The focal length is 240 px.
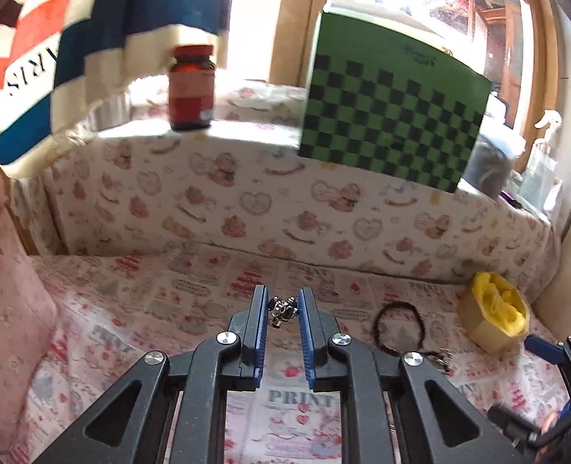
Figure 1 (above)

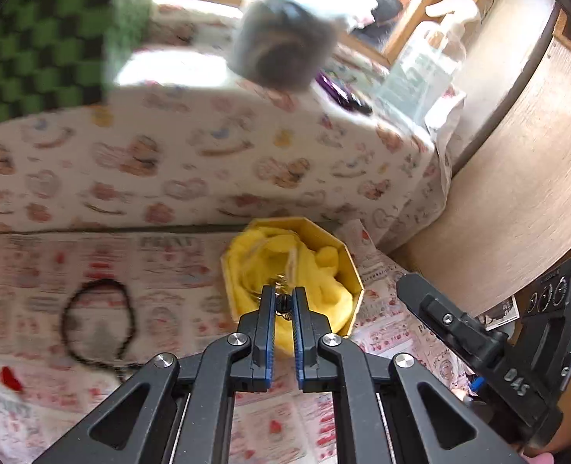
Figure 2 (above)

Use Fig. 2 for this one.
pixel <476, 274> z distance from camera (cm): 26.6
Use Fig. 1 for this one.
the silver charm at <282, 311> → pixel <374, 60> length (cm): 19.0
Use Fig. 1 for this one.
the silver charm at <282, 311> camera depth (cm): 11.7
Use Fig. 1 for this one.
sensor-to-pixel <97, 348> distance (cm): 14.6
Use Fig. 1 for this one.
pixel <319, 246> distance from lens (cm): 28.6
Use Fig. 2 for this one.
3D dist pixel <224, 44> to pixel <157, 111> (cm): 12.1
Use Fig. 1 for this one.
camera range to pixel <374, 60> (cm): 14.1
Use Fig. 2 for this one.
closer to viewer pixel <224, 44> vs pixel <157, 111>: pixel <157, 111>
